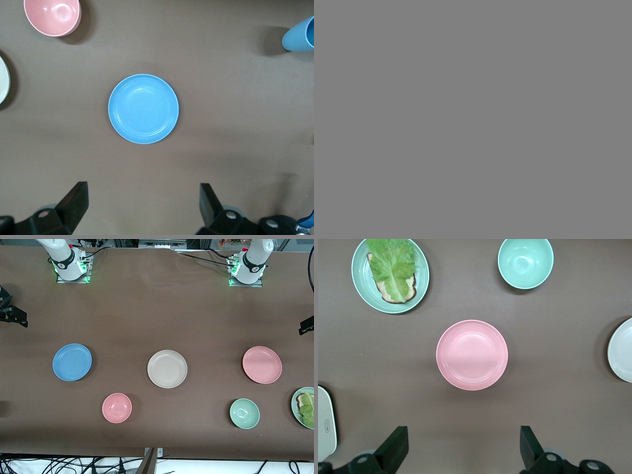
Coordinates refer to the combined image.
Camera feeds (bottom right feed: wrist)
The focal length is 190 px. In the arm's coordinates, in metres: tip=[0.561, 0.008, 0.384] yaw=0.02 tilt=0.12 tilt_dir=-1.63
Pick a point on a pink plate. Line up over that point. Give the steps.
Pink plate: at (472, 355)
Spot straight below the gripper: (474, 352)
Gap right in the image ≈ -0.005 m
Gap up in the image ≈ -0.008 m
Image right, in the arm's axes = (cos(yaw), sin(yaw)) = (cos(0.02), sin(0.02)) = (1.000, 0.020)
Image up, in the arm's axes = (-sin(yaw), cos(yaw)) = (-0.020, 1.000)
Move = gap right * image right + gap up * image up = -0.005 * (1.000, 0.020) + (-0.008) * (-0.020, 1.000) = (-0.005, -0.008) m
Target = tip + move = (0.561, 0.008) + (-0.005, -0.008) = (0.556, 0.000) m
Distance to move = sqrt((-0.005)^2 + (-0.008)^2) = 0.009 m
Lined up before moving (within 0.02 m)? 0.009 < 0.02, so yes
